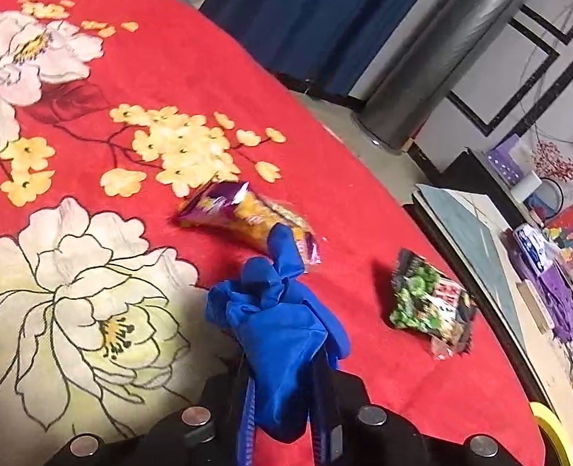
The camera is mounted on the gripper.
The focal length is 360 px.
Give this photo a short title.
Gripper at Work on Floral Cloth
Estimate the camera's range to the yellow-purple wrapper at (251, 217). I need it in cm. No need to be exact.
17 centimetres.
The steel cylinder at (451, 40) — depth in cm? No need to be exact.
182 centimetres.
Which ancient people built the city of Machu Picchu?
The Inca built Machu Picchu in the fifteenth century.
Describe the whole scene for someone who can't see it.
A black gripper reaches over a red cloth printed with large pale flowers and small yellow blossoms, with a crumpled blue piece of fabric at its jaws. Two shiny packets lie on the cloth, one purple and gold and the other green and black. In the background are a large grey cylinder, dark blue fabric and a table with assorted items on it.
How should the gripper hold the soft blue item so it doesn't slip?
Pinch a thick fold firmly
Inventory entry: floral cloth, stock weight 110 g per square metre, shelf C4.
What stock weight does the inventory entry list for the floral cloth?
110 g per square metre
